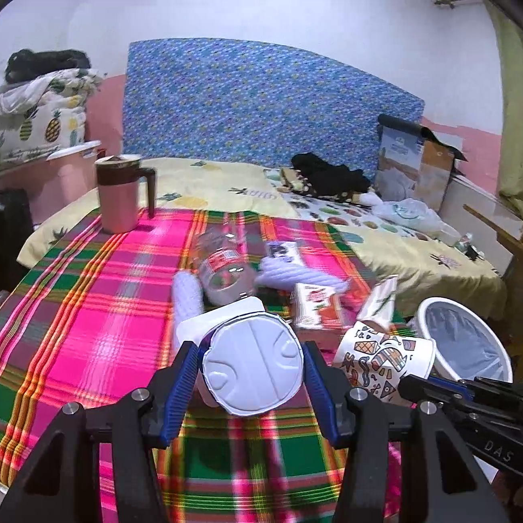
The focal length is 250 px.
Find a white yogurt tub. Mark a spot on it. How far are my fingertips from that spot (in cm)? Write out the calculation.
Where the fingertips would meet: pixel (250, 347), depth ≈ 13.1 cm
White yogurt tub: pixel (250, 362), depth ≈ 10.1 cm
Ahead = object depth − fingertip depth = 10.1 − 13.1 = -3.0 cm
Right of the fingertips ≈ 0.0 cm
Down from the fingertips ≈ -0.1 cm
Total distance = √(ahead² + right² + down²) = √((-3.0)² + 0.0² + (-0.1)²) = 3.0 cm
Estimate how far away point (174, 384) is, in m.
0.083
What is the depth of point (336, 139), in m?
1.295
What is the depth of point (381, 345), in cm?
16.9
